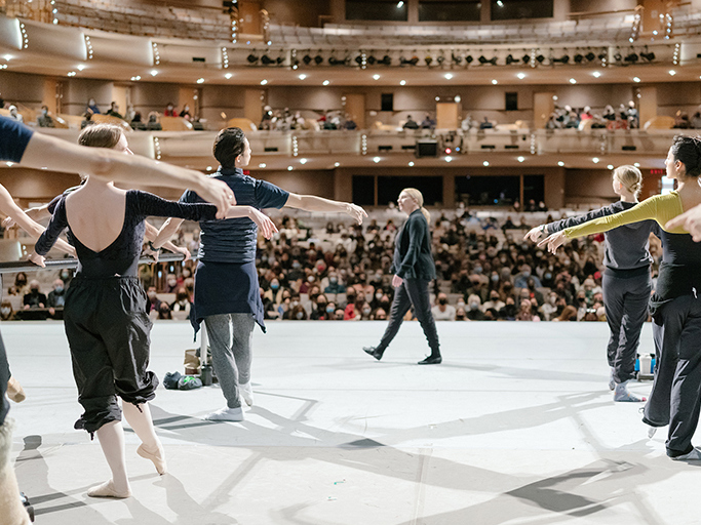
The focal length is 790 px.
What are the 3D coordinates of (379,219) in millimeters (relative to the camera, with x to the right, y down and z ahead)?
(885, -1298, 24077)

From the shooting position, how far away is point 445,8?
29.1 m

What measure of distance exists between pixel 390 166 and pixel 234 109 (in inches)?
230

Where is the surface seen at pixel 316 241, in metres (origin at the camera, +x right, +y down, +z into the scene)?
(-0.82, -0.52, 19.45)

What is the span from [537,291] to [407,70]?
13.3 meters

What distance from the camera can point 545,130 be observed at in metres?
23.9

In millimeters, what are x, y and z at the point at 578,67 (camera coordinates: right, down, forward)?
(7046, -6048, 24090)

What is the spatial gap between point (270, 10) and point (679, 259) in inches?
1067

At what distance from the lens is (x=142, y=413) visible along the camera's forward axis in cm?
341

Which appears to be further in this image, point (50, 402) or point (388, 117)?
point (388, 117)

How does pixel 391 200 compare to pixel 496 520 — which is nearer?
pixel 496 520

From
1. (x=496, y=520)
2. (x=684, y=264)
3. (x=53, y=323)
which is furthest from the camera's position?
(x=53, y=323)

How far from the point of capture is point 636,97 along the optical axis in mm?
26519

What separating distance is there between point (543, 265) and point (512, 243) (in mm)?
1196

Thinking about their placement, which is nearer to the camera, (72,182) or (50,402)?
(50,402)

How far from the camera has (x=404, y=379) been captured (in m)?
6.05

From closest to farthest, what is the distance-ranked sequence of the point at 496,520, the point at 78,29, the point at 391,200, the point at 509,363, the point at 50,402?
the point at 496,520
the point at 50,402
the point at 509,363
the point at 78,29
the point at 391,200

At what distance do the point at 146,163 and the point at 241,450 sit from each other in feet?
7.66

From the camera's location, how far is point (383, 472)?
11.9 ft

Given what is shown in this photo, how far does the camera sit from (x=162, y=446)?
3.88 meters

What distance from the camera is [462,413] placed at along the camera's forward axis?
191 inches

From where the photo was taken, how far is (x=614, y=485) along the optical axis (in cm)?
337

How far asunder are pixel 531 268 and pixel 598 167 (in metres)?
13.0
